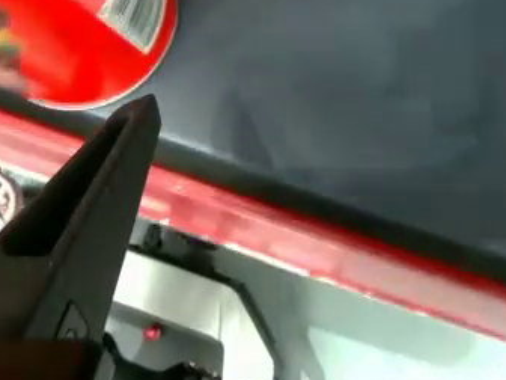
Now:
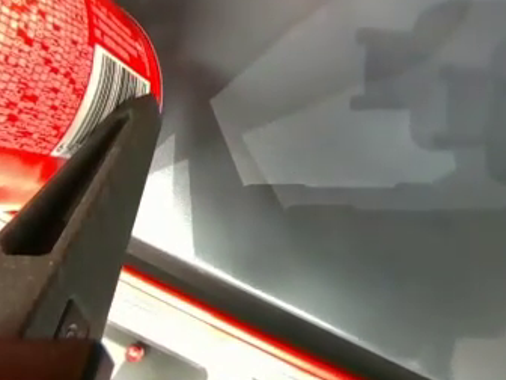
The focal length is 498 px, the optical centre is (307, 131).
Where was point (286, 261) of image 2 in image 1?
[215, 110]
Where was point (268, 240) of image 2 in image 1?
[198, 95]
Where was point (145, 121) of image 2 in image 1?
on the gripper
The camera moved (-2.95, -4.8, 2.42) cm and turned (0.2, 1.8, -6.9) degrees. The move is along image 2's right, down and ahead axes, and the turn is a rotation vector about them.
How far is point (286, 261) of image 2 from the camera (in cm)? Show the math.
Match in image 1: (215, 110)
Lens distortion: small
Without the rotation = (215, 110) rotated by (-0.2, -1.8, 6.9) degrees = (202, 100)
Shift in y = 100 − 261 = -161 px
Pixels from centre = 100 − 131 = -31 px
Depth = (focal length × move down − pixels from centre × move ahead) ÷ shift = (498 × (-4.8) − (-31) × 2.42) ÷ (-161) = (-2390.4 − (-75.02)) ÷ (-161) = -2315.38 ÷ (-161) = 14.4 cm
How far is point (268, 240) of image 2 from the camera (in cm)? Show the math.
Match in image 1: (198, 95)
Lens distortion: small
Without the rotation = (198, 95) rotated by (-0.2, -1.8, 6.9) degrees = (187, 83)
Shift in y = 83 − 240 = -157 px
Pixels from centre = 83 − 131 = -48 px
Depth = (focal length × move down − pixels from centre × move ahead) ÷ shift = (498 × (-4.8) − (-48) × 2.42) ÷ (-157) = (-2390.4 − (-116.16)) ÷ (-157) = -2274.24 ÷ (-157) = 14.5 cm
